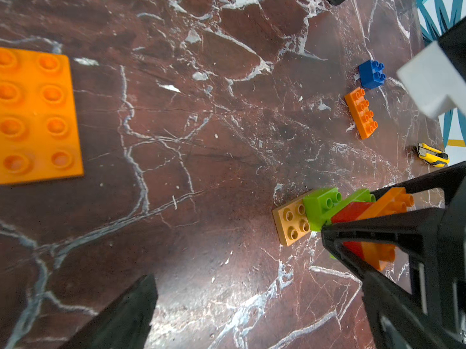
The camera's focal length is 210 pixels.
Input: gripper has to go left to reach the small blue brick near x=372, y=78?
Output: no
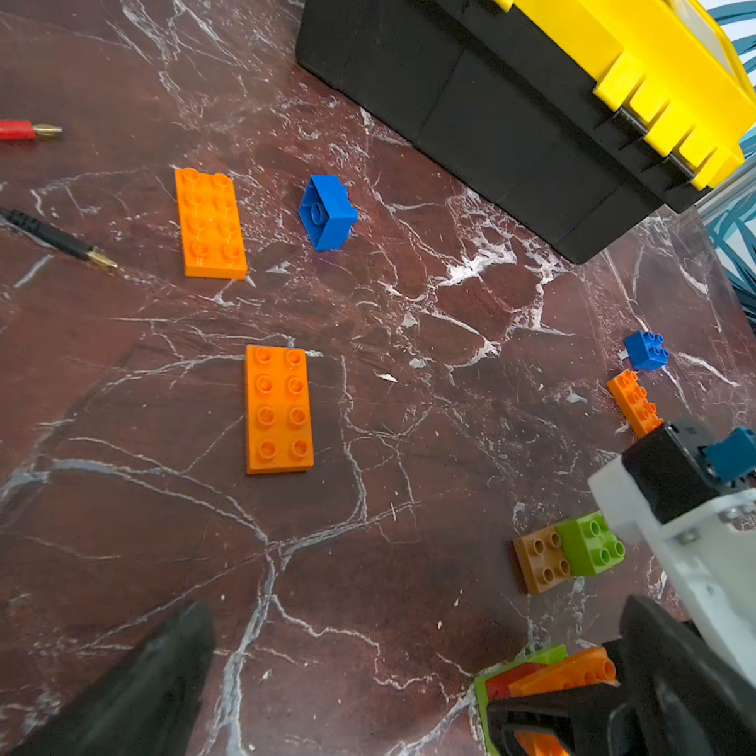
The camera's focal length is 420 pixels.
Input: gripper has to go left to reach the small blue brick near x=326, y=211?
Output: yes
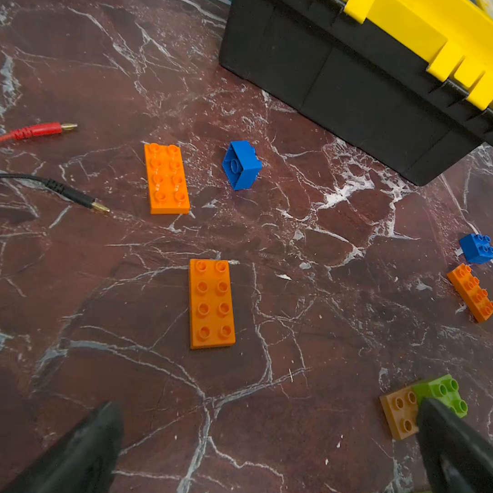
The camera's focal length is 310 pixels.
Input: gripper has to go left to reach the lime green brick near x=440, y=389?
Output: no
